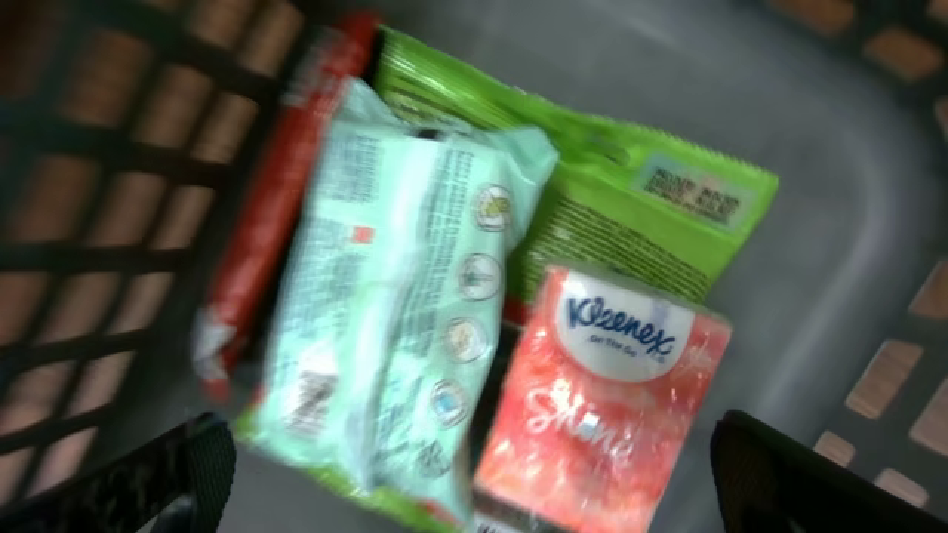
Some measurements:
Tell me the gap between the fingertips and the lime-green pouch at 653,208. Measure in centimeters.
10.6 cm

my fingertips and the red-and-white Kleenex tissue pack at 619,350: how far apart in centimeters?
5.6 cm

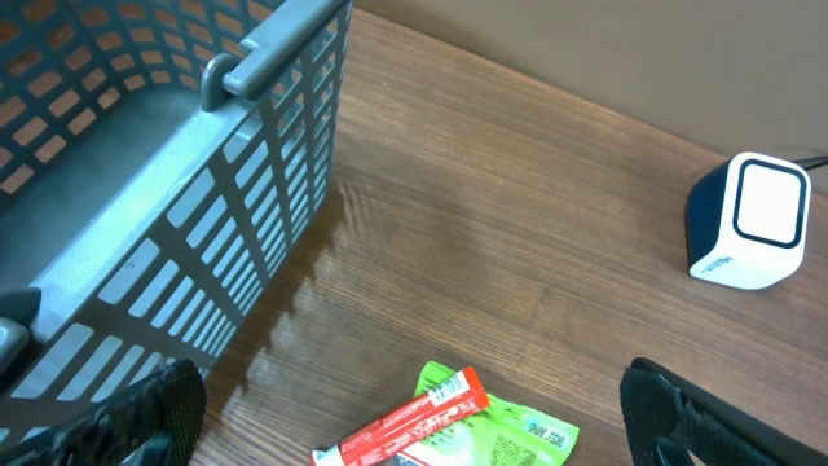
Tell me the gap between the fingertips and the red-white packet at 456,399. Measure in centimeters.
26.3 cm

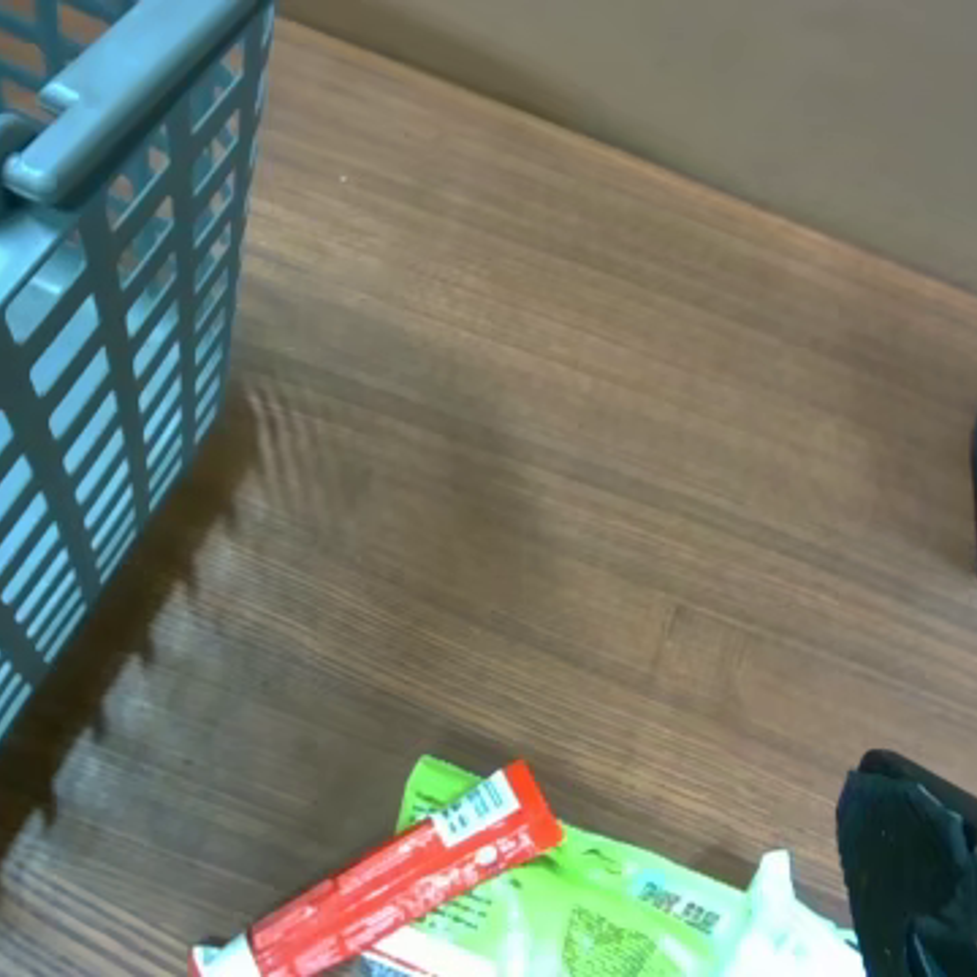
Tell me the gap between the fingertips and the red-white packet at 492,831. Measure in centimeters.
26.3 cm

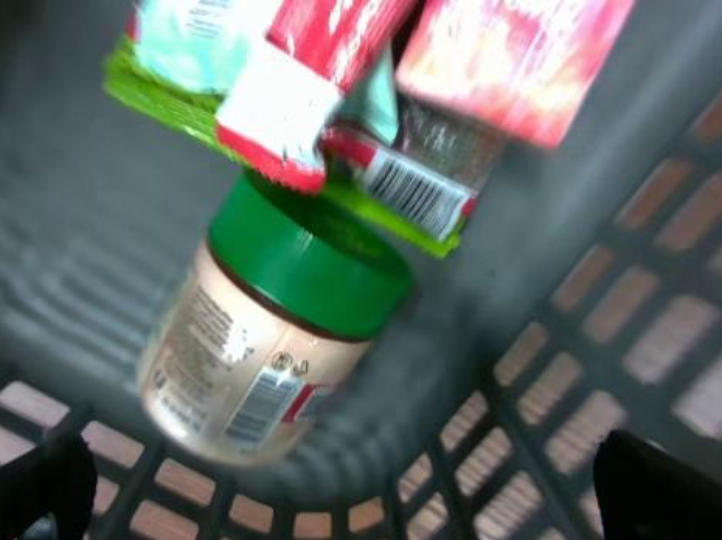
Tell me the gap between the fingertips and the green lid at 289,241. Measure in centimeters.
6.5 cm

